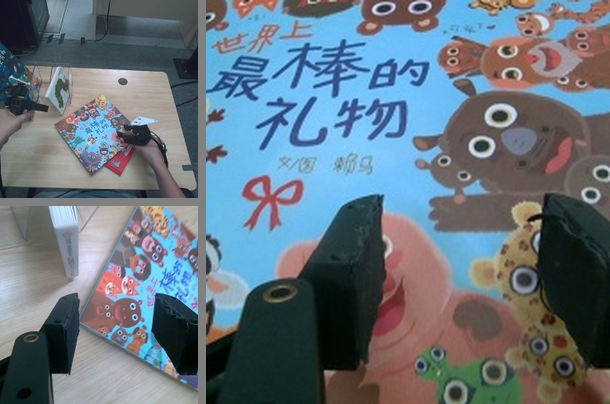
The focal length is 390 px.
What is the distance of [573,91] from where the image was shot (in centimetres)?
14.1

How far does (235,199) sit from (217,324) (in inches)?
1.76

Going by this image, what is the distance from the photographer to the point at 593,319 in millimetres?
71

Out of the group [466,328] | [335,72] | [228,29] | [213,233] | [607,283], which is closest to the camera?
[607,283]

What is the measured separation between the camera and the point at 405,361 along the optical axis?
3.98 inches

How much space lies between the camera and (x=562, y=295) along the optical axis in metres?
0.08

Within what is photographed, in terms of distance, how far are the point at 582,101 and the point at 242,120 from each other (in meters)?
0.13

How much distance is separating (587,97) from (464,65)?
5.1 centimetres

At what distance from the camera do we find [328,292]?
0.07 meters

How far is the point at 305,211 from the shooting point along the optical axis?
0.436ft

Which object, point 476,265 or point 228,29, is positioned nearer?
point 476,265

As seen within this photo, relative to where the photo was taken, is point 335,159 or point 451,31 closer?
point 335,159

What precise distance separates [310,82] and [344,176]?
0.184 ft

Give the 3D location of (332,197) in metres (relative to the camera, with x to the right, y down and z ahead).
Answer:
(-0.026, -0.002, 0.134)

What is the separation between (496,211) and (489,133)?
0.108 feet

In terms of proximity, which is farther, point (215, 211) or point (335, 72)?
point (335, 72)

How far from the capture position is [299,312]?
61 mm

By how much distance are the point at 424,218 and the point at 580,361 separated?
0.193ft

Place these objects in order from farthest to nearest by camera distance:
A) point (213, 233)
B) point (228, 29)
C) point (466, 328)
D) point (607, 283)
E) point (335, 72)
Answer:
1. point (228, 29)
2. point (335, 72)
3. point (213, 233)
4. point (466, 328)
5. point (607, 283)

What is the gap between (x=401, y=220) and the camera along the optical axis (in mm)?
124

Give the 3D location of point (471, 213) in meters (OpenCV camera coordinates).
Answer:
(0.020, 0.004, 0.121)

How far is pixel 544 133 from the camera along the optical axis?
133 millimetres

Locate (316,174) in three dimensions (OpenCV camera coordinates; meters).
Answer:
(-0.033, -0.010, 0.141)
